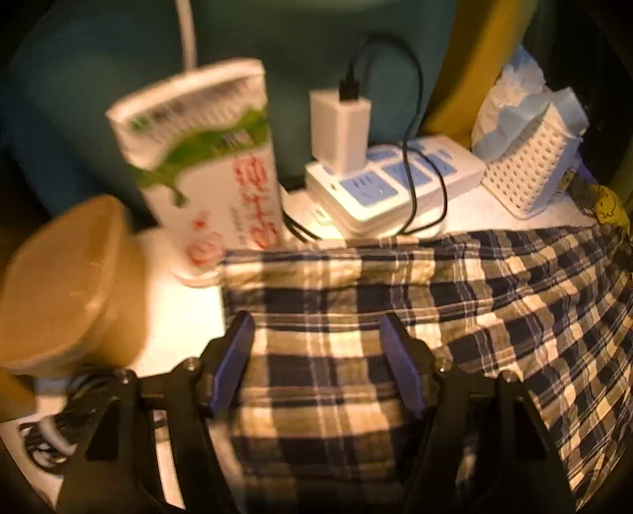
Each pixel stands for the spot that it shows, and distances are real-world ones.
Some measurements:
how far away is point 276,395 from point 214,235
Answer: 3.4 in
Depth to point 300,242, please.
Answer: 6.3 in
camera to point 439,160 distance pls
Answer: 7.8 in
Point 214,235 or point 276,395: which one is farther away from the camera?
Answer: point 214,235
